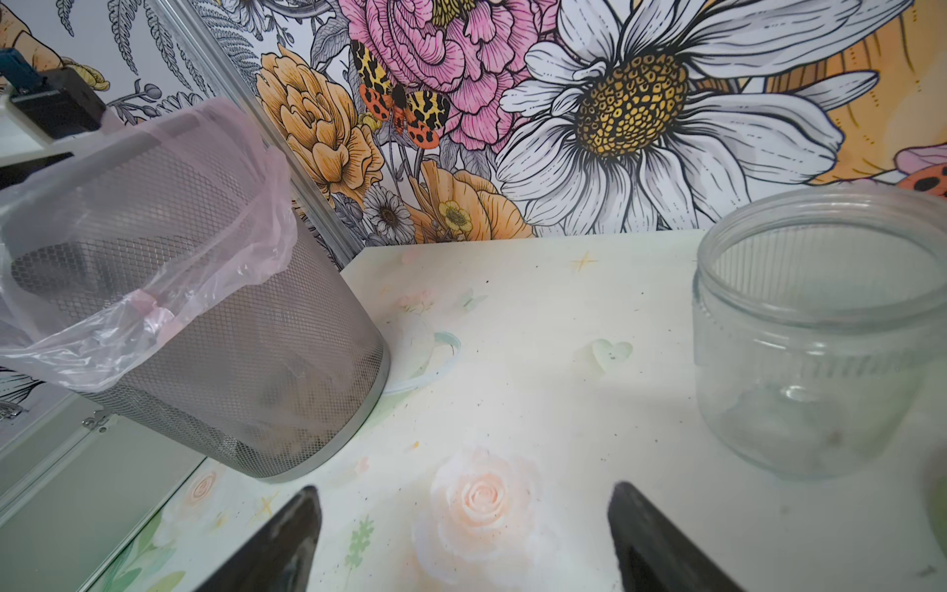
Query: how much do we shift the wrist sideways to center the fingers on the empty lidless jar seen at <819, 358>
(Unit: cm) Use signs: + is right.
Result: 12.8
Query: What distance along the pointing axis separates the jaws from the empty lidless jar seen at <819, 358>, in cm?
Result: 3.8
